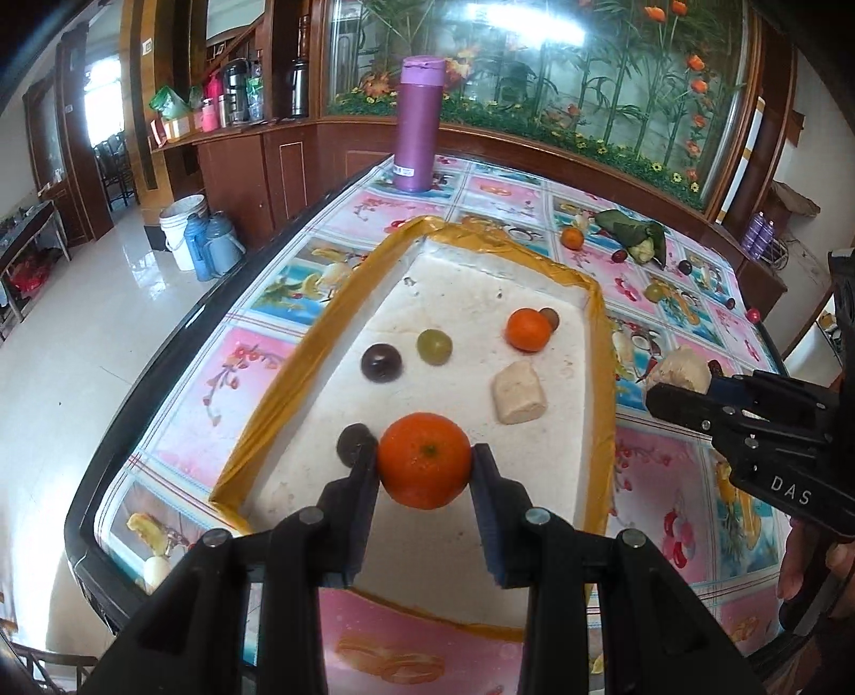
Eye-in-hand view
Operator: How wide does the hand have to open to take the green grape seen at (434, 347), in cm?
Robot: about 2.5 cm
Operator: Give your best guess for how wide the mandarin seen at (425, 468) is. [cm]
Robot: about 3.2 cm
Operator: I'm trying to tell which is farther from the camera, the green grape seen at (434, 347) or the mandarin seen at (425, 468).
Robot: the green grape
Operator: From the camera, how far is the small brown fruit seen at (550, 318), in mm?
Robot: about 255 mm
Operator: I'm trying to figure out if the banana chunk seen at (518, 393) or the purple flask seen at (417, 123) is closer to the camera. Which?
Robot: the banana chunk
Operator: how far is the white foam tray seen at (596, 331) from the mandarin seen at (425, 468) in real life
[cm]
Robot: about 21.3 cm
